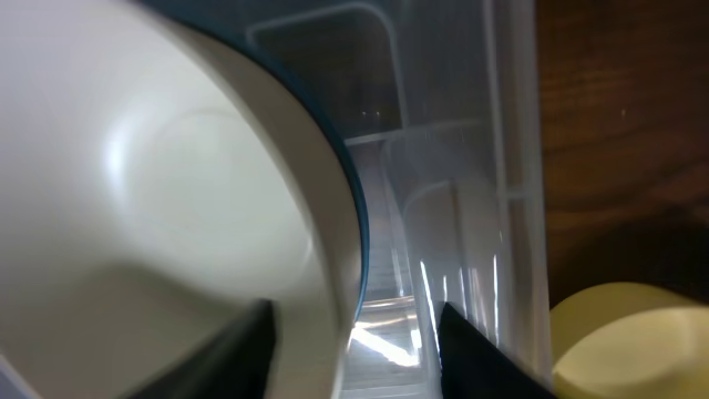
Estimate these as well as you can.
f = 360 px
Depth estimate for point 474,115, please. Answer in m. Tell me briefly.
Estimated at 0.194 m.
Please tell me the depth of point 117,130 as seen from the camera. Answer in m. Tell me briefly.
Maybe 0.167 m.
I want to know how far point 485,292 is from the camera. Answer in m. Tell me briefly.
0.221 m.
Is it point 248,338 or point 658,324 that's farther from the camera? Tell me briefly.
Point 658,324 is the farther one.
From where this photo was taken, how far away is point 419,193? Answer in m. Tell me briefly.
Roughly 0.208 m from the viewpoint.
How far is point 248,338 located from point 424,262? Answer in m. Tell me briefly.
roughly 0.157 m
Judge whether point 424,262 lies more than 0.4 m away from the camera. True or false?
False.
